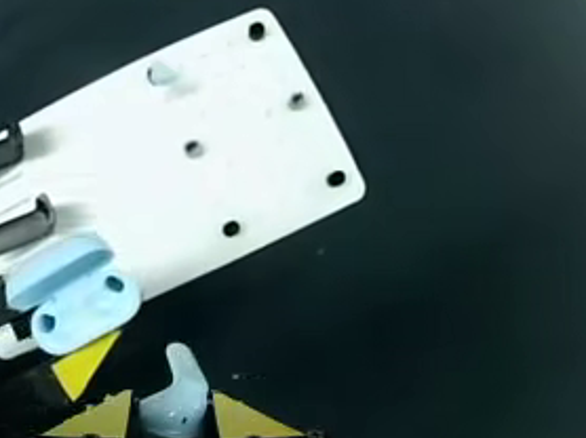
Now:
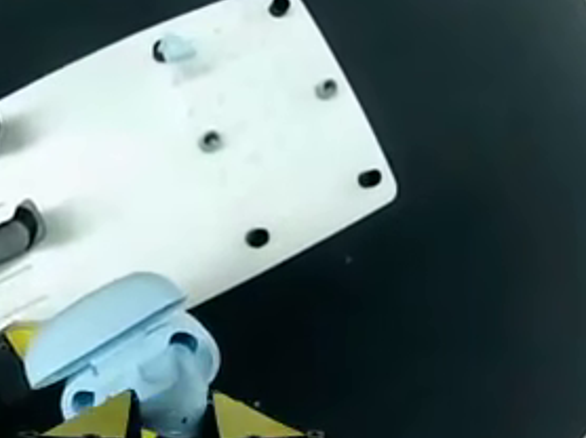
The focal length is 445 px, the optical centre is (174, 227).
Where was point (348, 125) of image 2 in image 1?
[317, 132]
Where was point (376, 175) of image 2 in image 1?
[341, 176]
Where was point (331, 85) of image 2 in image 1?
[300, 97]
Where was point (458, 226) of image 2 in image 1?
[432, 225]
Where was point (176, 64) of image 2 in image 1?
[166, 85]
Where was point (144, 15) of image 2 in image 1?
[142, 45]
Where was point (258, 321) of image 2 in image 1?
[235, 304]
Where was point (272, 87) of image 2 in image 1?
[249, 101]
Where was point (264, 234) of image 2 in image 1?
[236, 226]
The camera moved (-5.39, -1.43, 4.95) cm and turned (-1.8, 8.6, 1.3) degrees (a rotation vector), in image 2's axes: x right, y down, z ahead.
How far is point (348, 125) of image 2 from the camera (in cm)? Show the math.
Same point in image 1: (317, 132)
Lens distortion: too large to triangulate
Depth ≈ 25.5 cm
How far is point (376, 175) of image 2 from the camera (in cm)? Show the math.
Same point in image 1: (341, 176)
Lens distortion: too large to triangulate
Depth ≈ 24.9 cm
